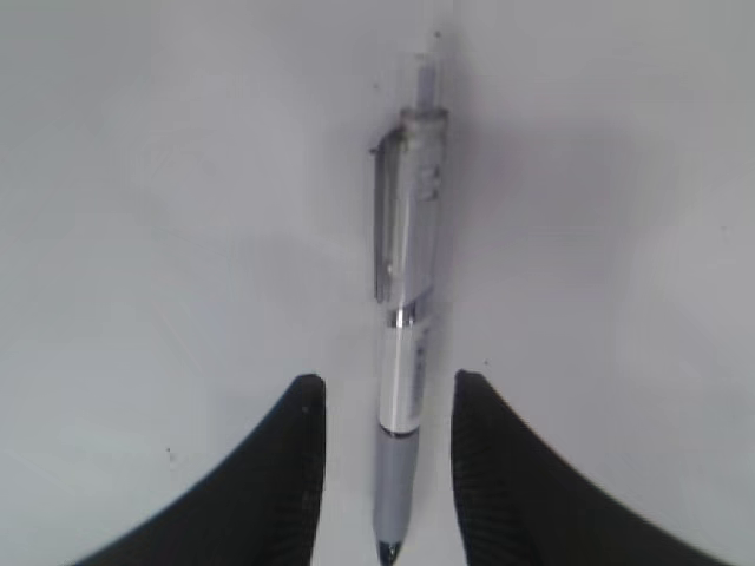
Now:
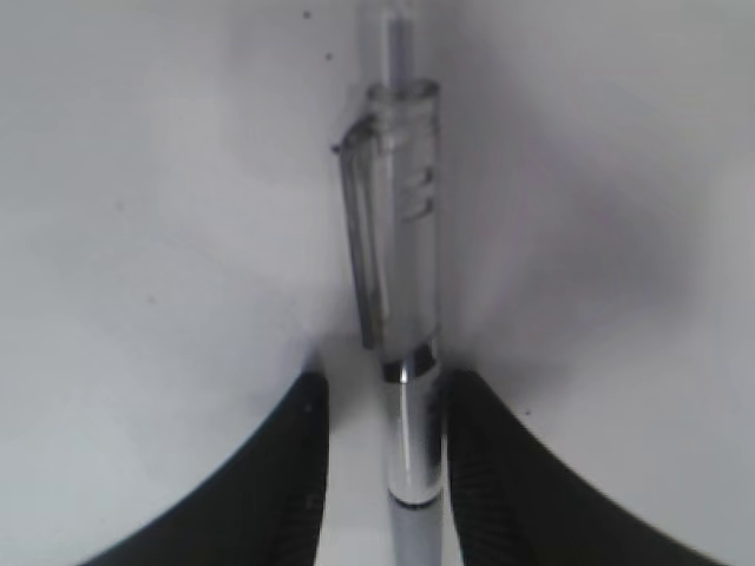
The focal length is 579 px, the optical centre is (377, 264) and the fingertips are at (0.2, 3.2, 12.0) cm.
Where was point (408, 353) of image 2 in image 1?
[407, 305]
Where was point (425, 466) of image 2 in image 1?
[409, 399]
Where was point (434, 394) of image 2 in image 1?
[423, 340]
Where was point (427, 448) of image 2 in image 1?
[412, 384]
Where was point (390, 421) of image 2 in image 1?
[386, 362]
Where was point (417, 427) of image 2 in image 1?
[406, 366]
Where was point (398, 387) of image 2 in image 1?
[395, 332]
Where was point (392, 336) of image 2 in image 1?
[397, 291]
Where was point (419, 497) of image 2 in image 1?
[401, 426]
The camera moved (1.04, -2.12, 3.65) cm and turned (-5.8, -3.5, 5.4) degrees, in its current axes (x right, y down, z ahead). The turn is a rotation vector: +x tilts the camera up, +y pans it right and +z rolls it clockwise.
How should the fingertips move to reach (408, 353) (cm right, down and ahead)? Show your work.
Same point in image 1: (407, 305)
Lens distortion: small
With the camera's turn undone = (407, 305) rotated by (5.8, 3.5, -5.4) degrees = (443, 242)
Parallax in y = 242 - 353 = -111 px
Pixels from centre = 242 - 264 = -22 px
Depth = (focal length * move down - pixels from centre * move ahead) / parallax = (579 * (-2.12) - (-22) * 3.65) / (-111) = (-1227.48 - (-80.3)) / (-111) = -1147.18 / (-111) = 10.3 cm
Right of the camera = (x - centre x) * depth / focal length = (408 - 377) * 10.3 / 579 = 0.6 cm
Down from the camera = (y - centre y) * depth / focal length = (353 - 264) * 10.3 / 579 = 1.6 cm
Offset = (right, down, depth) - fingertips = (0.6, 1.6, 10.3) - (0.2, 3.2, 12.0) = (0.4, -1.6, -1.7) cm
Between the fingers? no
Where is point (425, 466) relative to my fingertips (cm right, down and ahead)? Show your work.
Same point in image 1: (409, 399)
Lens distortion: small
With the camera's turn undone = (409, 399) rotated by (5.8, 3.5, -5.4) degrees = (453, 334)
Parallax in y = 334 - 466 = -132 px
Pixels from centre = 334 - 264 = 70 px
Depth = (focal length * move down - pixels from centre * move ahead) / parallax = (579 * (-2.12) - 70 * 3.65) / (-132) = (-1227.48 - 255.5) / (-132) = -1482.98 / (-132) = 11.2 cm
Right of the camera = (x - centre x) * depth / focal length = (425 - 377) * 11.2 / 579 = 0.9 cm
Down from the camera = (y - centre y) * depth / focal length = (466 - 264) * 11.2 / 579 = 3.9 cm
Offset = (right, down, depth) - fingertips = (0.9, 3.9, 11.2) - (0.2, 3.2, 12.0) = (0.7, 0.7, -0.8) cm
Between the fingers? yes
